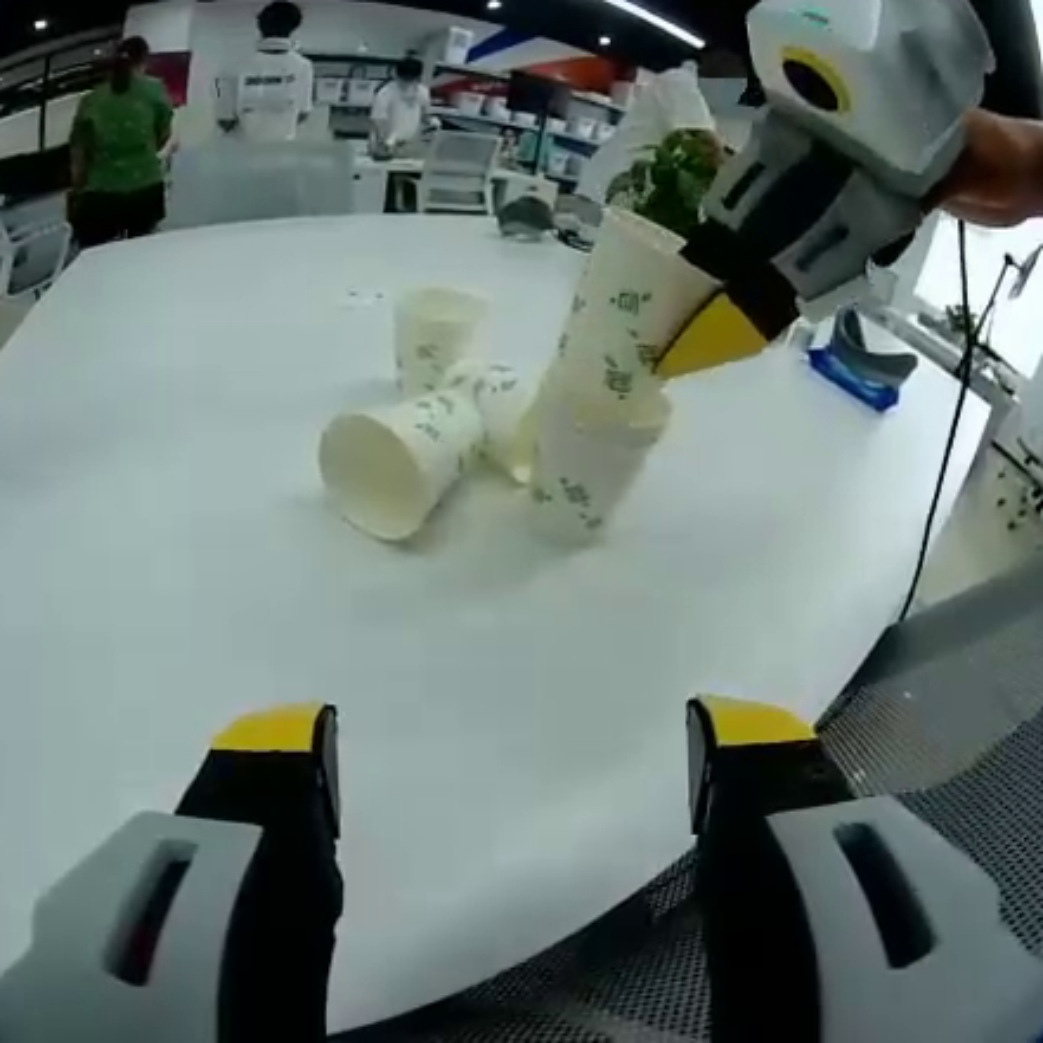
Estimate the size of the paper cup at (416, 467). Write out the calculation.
Physical size ≈ 8.8 cm
Edge pixels: (327, 489), (474, 453)
Apparent size = sqrt((474 - 327)^2 + (489 - 453)^2) = 151 px
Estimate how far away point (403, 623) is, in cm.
23.7
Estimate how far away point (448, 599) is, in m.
0.253
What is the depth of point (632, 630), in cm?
25.6
